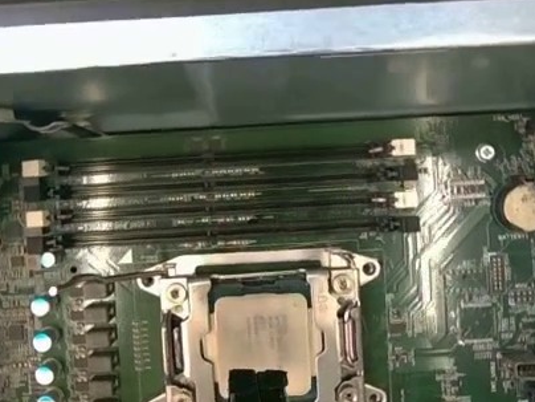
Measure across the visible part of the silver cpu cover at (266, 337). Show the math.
True size: about 8.3 cm
Edges: (164, 343), (362, 333)
Apparent size = sqrt((362 - 164)^2 + (343 - 333)^2) = 198 px
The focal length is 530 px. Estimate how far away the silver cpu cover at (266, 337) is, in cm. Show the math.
Depth = focal length * true size / apparent size = 530 * 8.3 / 198 = 22.2 cm
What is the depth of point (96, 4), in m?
0.07
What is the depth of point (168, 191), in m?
0.22
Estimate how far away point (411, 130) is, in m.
0.22
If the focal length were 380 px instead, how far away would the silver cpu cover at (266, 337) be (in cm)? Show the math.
Depth = focal length * true size / apparent size = 380 * 8.3 / 198 = 15.9 cm
